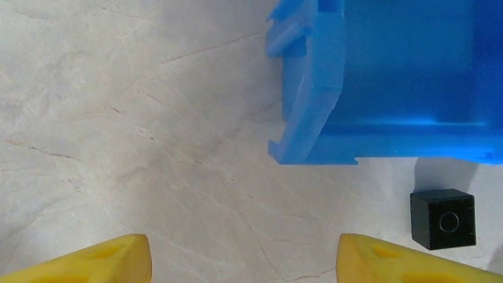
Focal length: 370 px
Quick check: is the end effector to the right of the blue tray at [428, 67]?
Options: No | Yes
No
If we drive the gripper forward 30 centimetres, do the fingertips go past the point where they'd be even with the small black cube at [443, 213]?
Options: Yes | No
Yes
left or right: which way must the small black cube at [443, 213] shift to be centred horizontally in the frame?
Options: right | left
left
